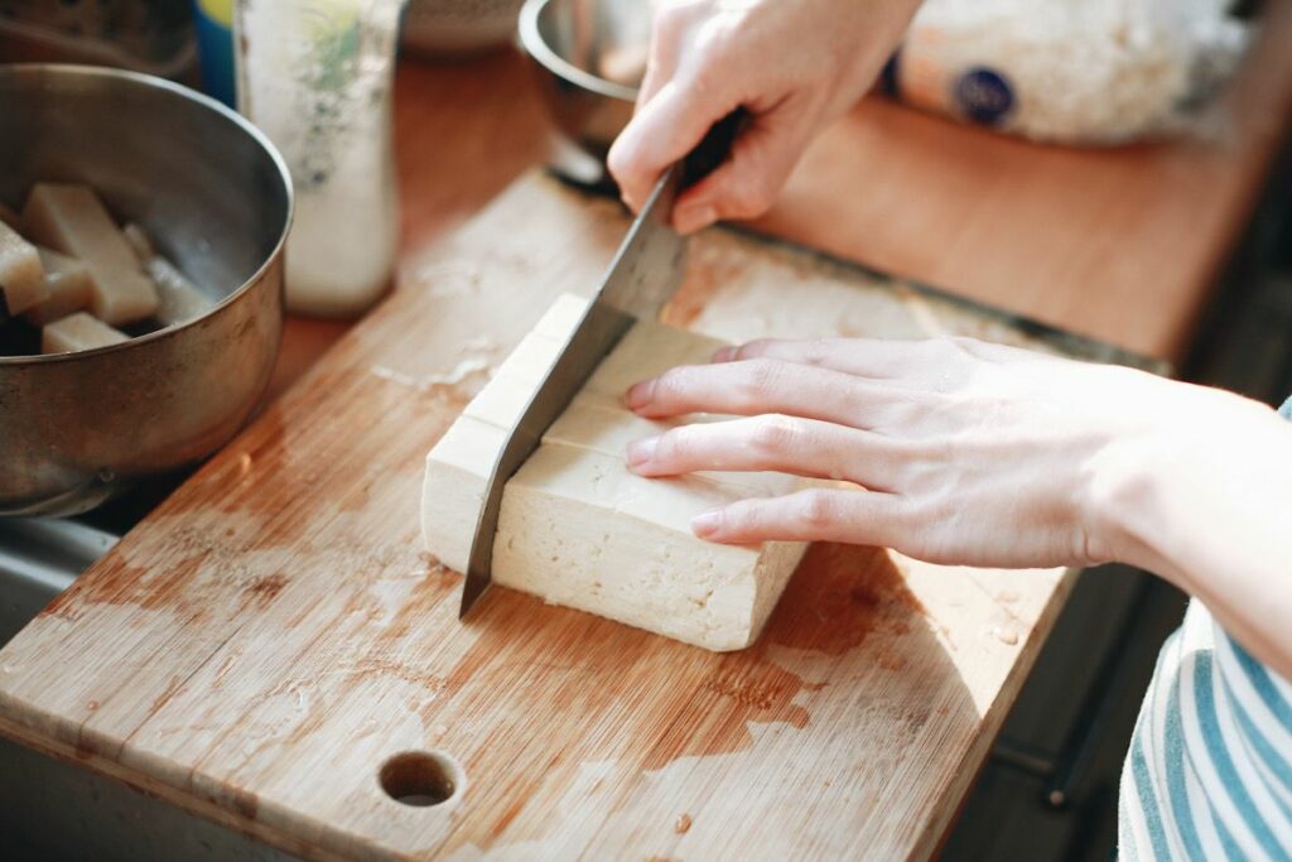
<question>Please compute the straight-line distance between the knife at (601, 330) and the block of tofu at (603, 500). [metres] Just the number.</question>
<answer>0.077</answer>
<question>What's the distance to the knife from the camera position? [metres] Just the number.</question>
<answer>0.745</answer>
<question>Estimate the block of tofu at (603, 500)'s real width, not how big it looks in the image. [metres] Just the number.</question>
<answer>0.108</answer>
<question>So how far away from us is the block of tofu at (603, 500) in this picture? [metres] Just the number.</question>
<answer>0.698</answer>
